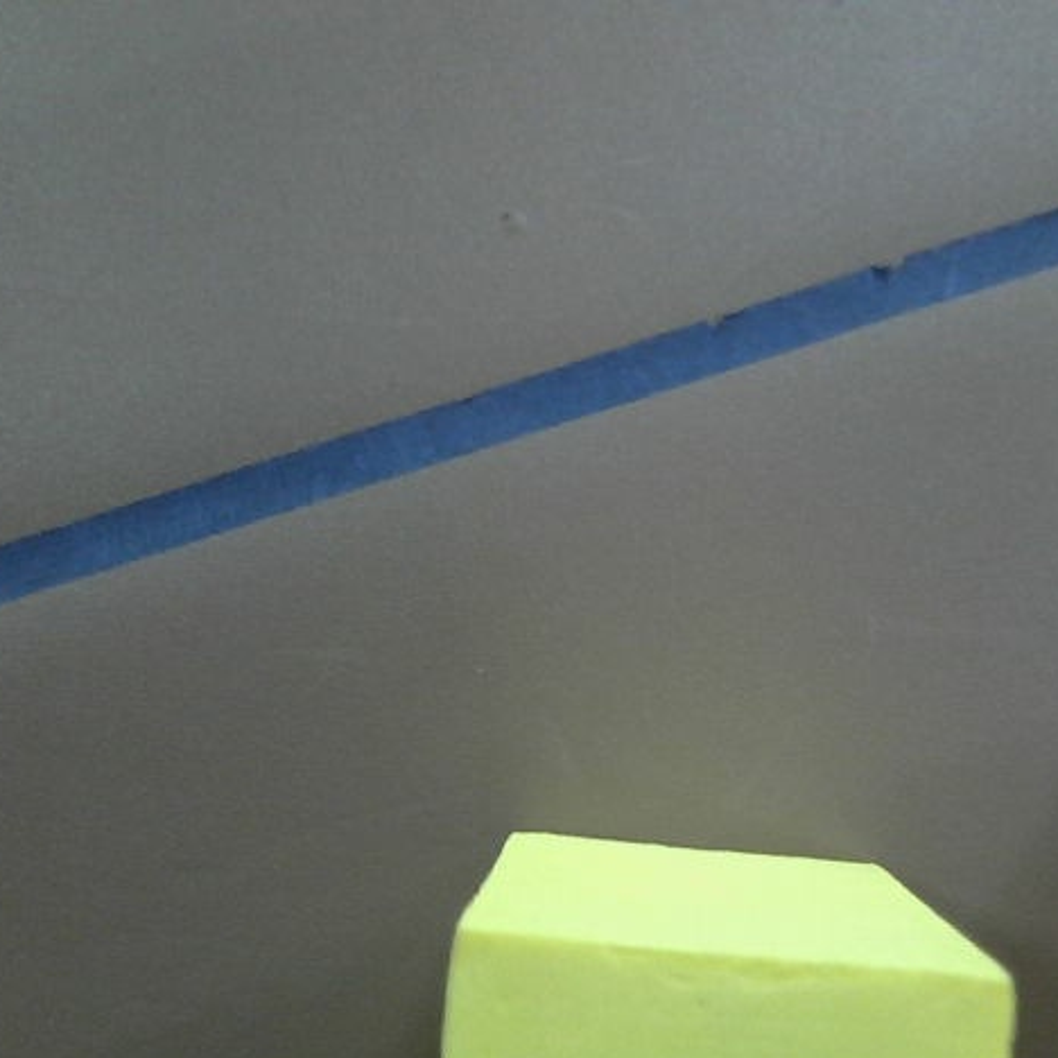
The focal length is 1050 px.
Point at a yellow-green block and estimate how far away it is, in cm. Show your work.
Location: (613, 961)
Opposite edges: (453, 958), (989, 958)
Apparent span = 989 − 453 = 536 px
Real span ≈ 6.4 cm
Distance = focal length × real span ÷ apparent span = 1050 × 6.4 ÷ 536 = 12.5 cm
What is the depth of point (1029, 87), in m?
0.187
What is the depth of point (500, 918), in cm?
12.0
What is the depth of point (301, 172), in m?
0.187
